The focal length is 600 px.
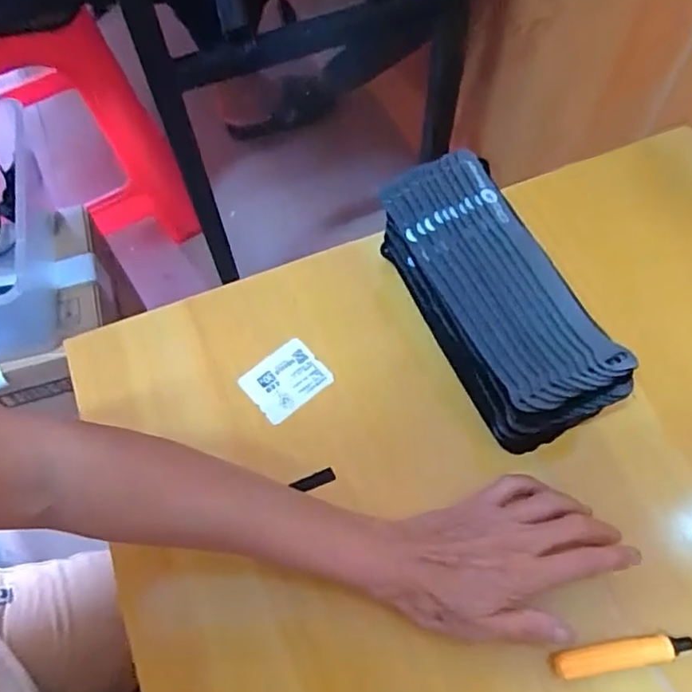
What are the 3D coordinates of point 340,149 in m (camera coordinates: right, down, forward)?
(-0.012, -0.426, 1.315)

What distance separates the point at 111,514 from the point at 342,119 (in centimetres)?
109.6

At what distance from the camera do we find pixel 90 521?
0.324m

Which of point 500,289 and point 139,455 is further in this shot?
point 500,289

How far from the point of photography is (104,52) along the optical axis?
3.075 ft

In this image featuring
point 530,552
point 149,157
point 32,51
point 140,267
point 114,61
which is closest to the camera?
point 530,552

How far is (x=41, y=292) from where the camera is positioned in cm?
76.8

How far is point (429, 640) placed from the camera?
0.406m

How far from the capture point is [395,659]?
405 millimetres

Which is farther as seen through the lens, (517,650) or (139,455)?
(517,650)

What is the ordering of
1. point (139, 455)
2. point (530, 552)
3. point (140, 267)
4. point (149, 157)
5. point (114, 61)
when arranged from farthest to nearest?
point (140, 267) → point (149, 157) → point (114, 61) → point (530, 552) → point (139, 455)

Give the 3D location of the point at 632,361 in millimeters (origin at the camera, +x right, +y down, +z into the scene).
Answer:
(180, 10, 382)

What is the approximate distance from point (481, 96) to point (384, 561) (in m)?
0.787

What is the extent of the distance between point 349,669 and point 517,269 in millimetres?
297

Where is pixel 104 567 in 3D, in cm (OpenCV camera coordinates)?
(-20.6, 18.8, 50.7)

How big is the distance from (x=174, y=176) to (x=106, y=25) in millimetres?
268

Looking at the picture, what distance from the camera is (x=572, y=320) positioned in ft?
1.309

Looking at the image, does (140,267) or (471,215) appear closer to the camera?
(471,215)

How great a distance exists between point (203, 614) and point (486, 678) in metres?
0.204

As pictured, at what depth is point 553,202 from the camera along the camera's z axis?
559 millimetres

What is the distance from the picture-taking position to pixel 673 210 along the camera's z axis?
534mm

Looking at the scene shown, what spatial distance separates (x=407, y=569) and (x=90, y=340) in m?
0.305

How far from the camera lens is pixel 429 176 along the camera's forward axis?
44.3 cm
